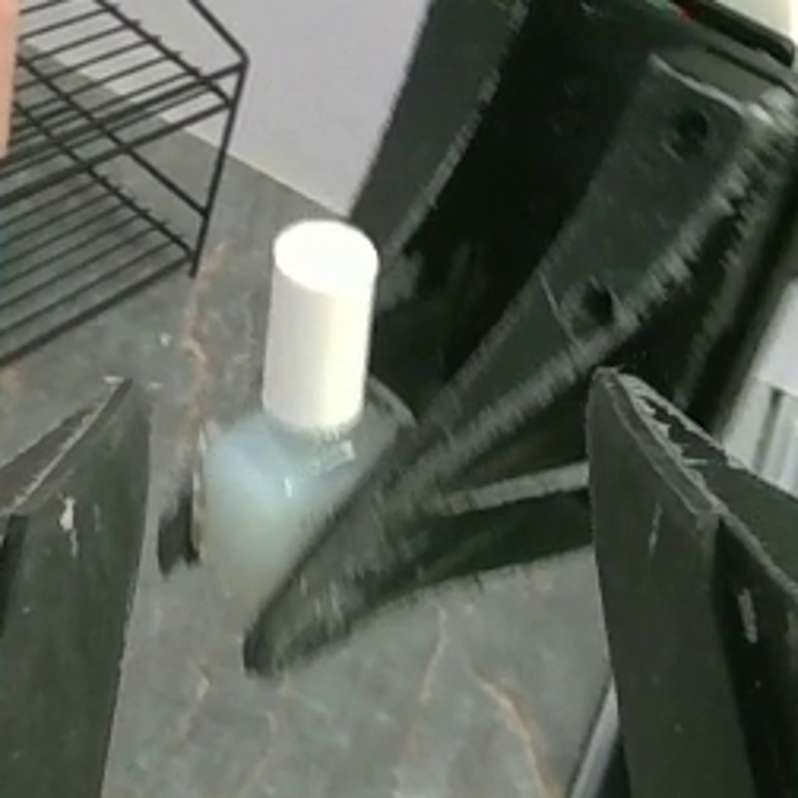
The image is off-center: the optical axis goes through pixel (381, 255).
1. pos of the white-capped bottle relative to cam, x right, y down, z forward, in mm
(-17, 35, 201)
